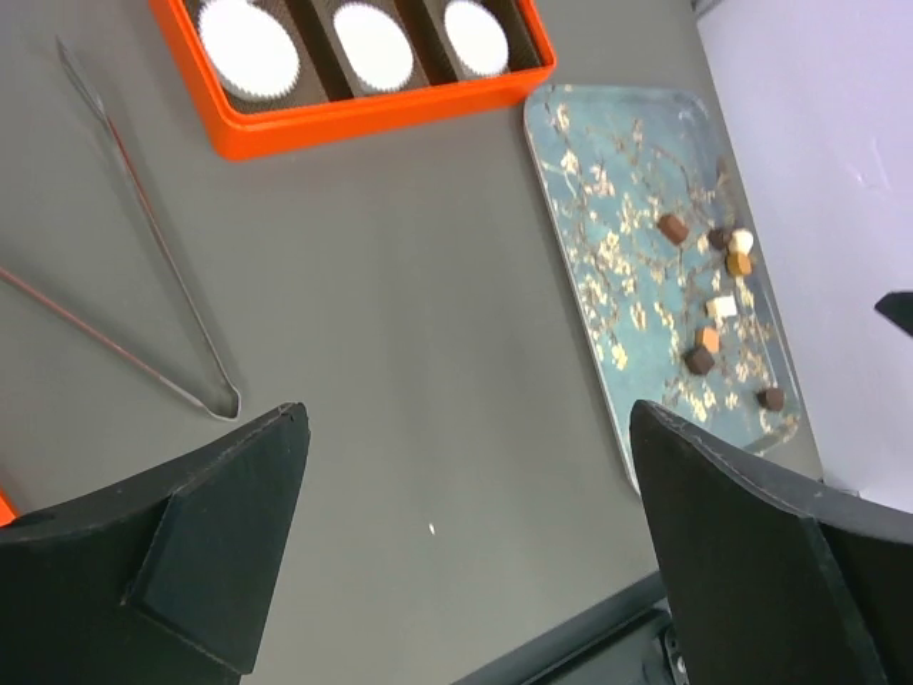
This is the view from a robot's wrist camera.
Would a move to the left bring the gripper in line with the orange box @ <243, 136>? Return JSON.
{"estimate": true}
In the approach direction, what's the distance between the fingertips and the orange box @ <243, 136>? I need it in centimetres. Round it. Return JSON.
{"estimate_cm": 28}
